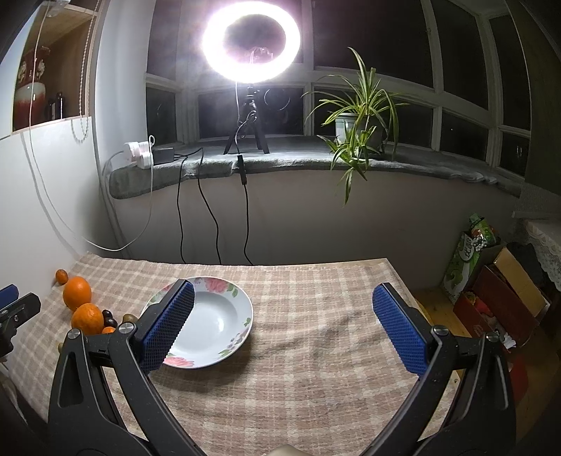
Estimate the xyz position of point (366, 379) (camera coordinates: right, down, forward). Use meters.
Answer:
(0.107, 0.201, 0.205)

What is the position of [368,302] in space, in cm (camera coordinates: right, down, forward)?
(14.9, 14.0, 33.6)

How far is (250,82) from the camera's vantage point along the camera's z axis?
49.9cm

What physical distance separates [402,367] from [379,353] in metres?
0.042

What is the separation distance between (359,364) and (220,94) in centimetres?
136.8

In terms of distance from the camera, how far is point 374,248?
57.3 centimetres

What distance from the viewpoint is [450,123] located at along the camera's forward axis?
1029mm

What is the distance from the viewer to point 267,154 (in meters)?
0.529

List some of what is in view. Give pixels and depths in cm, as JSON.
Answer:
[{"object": "potted plant", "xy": [358, 123], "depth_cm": 40.2}]

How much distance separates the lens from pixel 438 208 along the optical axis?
0.518 meters

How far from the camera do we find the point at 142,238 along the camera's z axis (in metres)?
0.572

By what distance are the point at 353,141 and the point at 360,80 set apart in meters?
0.269

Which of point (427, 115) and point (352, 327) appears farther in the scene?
point (427, 115)

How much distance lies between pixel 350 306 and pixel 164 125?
119.2 centimetres

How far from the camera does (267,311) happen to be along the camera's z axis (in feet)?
1.076

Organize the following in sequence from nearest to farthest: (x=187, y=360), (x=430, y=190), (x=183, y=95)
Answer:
1. (x=187, y=360)
2. (x=430, y=190)
3. (x=183, y=95)

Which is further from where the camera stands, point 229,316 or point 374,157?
point 374,157

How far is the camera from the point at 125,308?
0.299 m
